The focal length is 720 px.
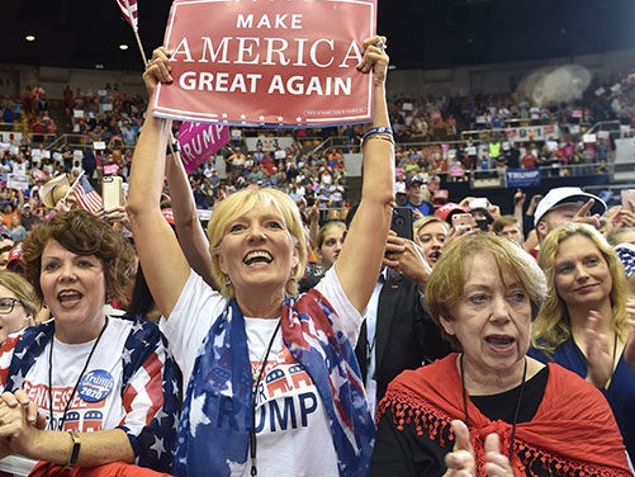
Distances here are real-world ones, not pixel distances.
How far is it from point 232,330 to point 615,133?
64.3 feet

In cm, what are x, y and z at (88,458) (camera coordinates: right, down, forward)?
(-59, 56, 188)

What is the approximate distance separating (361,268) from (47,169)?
715 inches

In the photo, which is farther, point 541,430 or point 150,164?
point 150,164

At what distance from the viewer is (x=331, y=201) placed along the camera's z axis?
54.2 feet

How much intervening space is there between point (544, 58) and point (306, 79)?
2510 cm

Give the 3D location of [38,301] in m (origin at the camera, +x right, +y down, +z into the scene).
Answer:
(-1.01, 0.23, 2.65)

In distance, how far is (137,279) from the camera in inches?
118

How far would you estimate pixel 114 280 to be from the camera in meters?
2.41

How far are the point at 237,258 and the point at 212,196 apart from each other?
15.8 metres

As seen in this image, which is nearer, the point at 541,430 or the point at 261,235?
the point at 541,430

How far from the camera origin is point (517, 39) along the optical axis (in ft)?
82.7

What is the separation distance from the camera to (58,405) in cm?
213

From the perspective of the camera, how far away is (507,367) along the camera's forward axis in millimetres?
1770

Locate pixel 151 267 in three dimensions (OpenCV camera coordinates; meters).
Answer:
(-0.49, 0.08, 2.13)

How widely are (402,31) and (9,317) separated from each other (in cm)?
2426

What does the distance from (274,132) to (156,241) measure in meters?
21.5

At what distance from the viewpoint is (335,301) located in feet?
6.78

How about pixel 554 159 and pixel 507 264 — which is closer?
pixel 507 264

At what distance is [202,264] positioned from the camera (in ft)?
8.94

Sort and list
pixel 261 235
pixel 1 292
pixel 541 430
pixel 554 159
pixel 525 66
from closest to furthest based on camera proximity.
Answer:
pixel 541 430 → pixel 261 235 → pixel 1 292 → pixel 554 159 → pixel 525 66

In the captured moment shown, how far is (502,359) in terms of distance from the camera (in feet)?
5.79

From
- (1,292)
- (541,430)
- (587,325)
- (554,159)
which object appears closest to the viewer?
(541,430)
